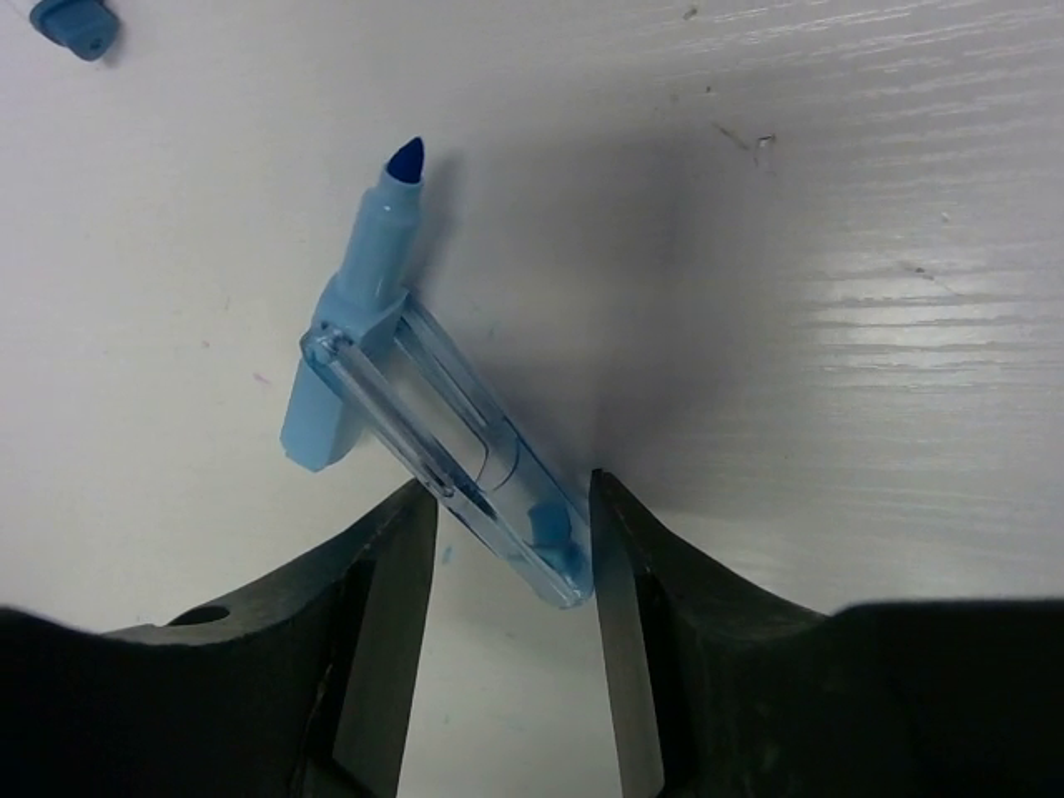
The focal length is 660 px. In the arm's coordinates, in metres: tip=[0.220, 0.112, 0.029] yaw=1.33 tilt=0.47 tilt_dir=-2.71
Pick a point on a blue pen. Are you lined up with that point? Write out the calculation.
Blue pen: at (552, 544)
Going straight down, the gripper lands at: (512, 488)
Error right in the picture ≈ 0.011 m
Error up in the picture ≈ -0.012 m
Picture right, in the arm's axes = (cos(yaw), sin(yaw)) = (cos(1.33), sin(1.33)) = (0.238, 0.971)
Picture up, in the arm's axes = (-sin(yaw), cos(yaw)) = (-0.971, 0.238)
Move = error right × picture right + error up × picture up = 0.011 × (0.238, 0.971) + (-0.012) × (-0.971, 0.238) = (0.014, 0.008) m
Goal = tip + move = (0.220, 0.112) + (0.014, 0.008) = (0.234, 0.120) m
Length of the move = √(0.014² + 0.008²) = 0.016 m
Lined up (within 0.02 m)? 0.016 < 0.02, so yes
